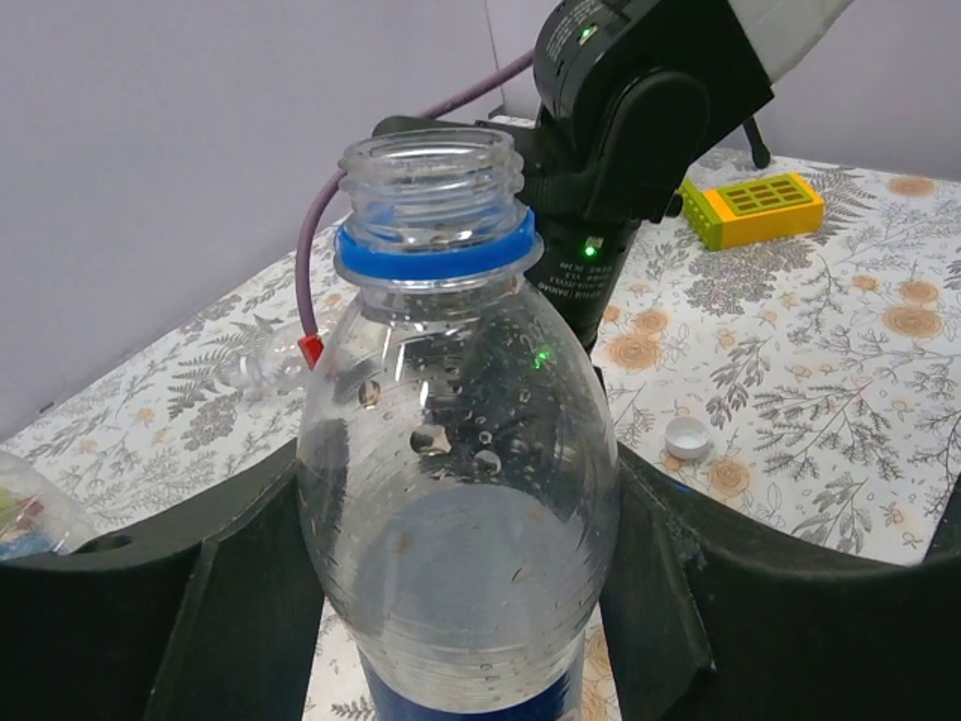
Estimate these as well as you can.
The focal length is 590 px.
Query: Jaw opening for the white cap?
Result: Something like 0.030 m.
Query: Could you estimate how far the bottle seen at (458,449) is from the camera?
Result: That's 0.086 m.
Query: How far off is the white cap from whoever took this picture?
Result: About 0.435 m.
